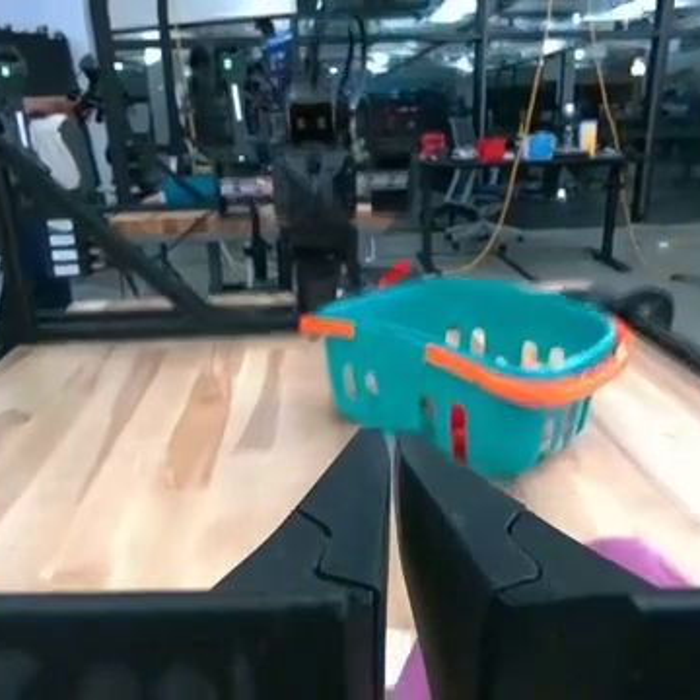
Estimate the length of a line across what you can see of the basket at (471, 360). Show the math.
Physical span ≈ 22.4 cm
Edges: (331, 304), (588, 411)
Apparent span = sqrt((588 - 331)^2 + (411 - 304)^2) = 278 px
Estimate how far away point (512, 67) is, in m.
4.510
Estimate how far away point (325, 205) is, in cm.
54.5
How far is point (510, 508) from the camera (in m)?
0.075
